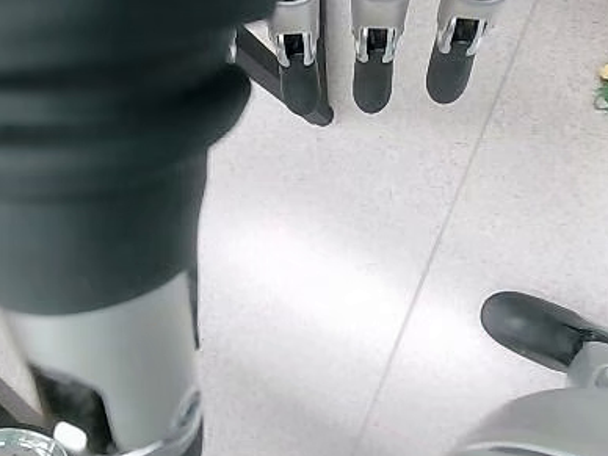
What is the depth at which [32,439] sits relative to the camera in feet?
2.802

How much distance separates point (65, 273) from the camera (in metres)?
0.064

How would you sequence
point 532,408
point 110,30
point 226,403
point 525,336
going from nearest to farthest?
point 110,30 → point 532,408 → point 525,336 → point 226,403

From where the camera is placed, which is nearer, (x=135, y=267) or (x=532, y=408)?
(x=135, y=267)

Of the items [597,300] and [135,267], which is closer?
[135,267]

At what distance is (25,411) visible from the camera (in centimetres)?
96.4

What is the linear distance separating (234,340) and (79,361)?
0.742 metres

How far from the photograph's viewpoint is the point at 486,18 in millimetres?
147

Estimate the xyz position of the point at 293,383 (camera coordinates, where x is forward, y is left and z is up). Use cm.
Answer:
(72.9, 1.5, -22.8)

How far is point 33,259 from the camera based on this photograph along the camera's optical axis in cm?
6.2

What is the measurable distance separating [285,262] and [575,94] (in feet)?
1.474

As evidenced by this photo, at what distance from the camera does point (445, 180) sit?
66.5 centimetres

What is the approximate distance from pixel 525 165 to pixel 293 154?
343mm

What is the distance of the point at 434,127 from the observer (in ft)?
2.234

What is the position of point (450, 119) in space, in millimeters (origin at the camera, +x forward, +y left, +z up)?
(671, -199, 147)

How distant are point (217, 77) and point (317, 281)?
682 mm

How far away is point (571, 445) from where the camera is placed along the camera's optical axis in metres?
0.160

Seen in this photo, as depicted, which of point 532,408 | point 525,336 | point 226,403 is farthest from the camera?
point 226,403

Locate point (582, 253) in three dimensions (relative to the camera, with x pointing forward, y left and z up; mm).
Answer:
(581, -326, -29)

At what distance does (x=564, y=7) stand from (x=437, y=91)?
1.814ft

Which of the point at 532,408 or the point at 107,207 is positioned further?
the point at 532,408

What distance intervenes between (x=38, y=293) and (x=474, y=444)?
0.149 m

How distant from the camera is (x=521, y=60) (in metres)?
0.631
